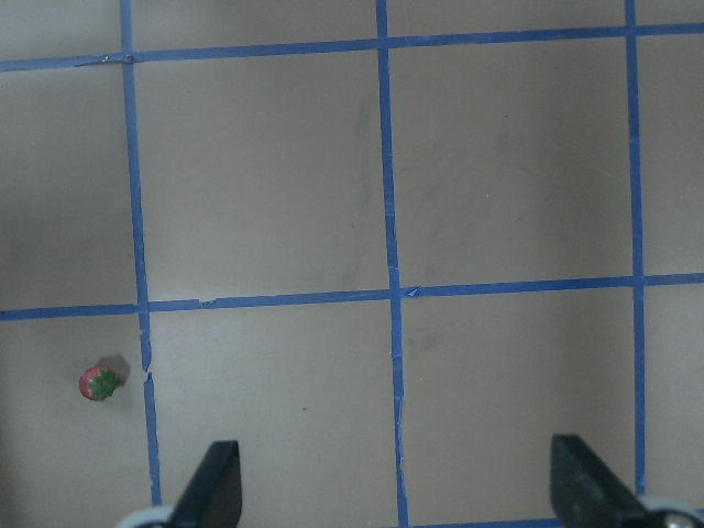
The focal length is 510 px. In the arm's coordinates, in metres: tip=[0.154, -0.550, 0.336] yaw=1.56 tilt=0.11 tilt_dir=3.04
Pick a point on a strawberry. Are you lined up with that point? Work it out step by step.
Strawberry: at (99, 382)
Going straight down, the gripper lands at: (367, 328)
Error right in the picture ≈ -0.248 m
Error up in the picture ≈ -0.042 m
Picture right, in the arm's axes = (cos(yaw), sin(yaw)) = (cos(1.56), sin(1.56)) = (0.011, 1.000)
Picture up, in the arm's axes = (-sin(yaw), cos(yaw)) = (-1.000, 0.011)
Move = error right * picture right + error up * picture up = -0.248 * (0.011, 1.000) + (-0.042) * (-1.000, 0.011) = (0.039, -0.248) m
Target = tip + move = (0.154, -0.550) + (0.039, -0.248) = (0.193, -0.798) m
Distance to move = sqrt(0.039^2 + (-0.248)^2) = 0.251 m
Lined up (within 0.02 m)? 0.251 >= 0.02, so no
